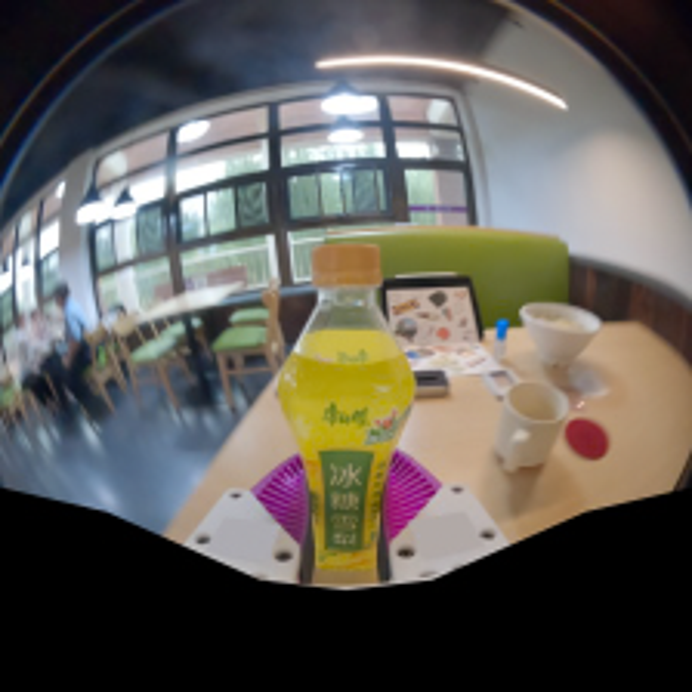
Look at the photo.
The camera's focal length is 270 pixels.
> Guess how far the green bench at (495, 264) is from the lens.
110.2 centimetres, roughly.
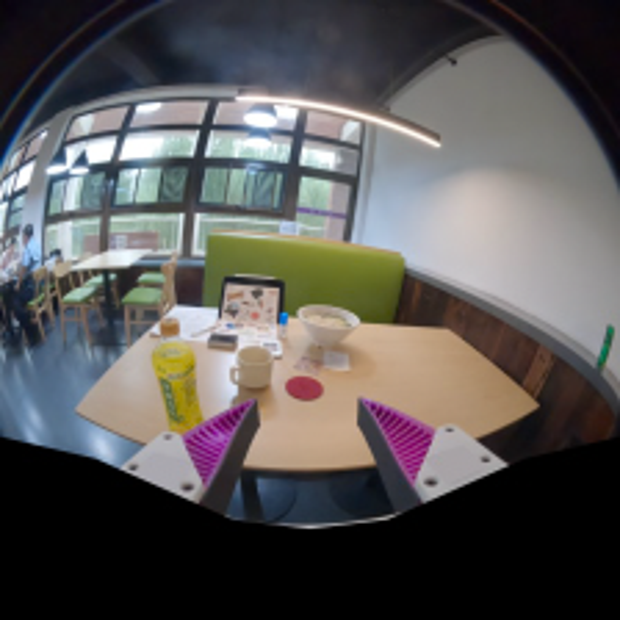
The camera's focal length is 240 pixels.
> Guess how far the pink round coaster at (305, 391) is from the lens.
55.0 centimetres, roughly.
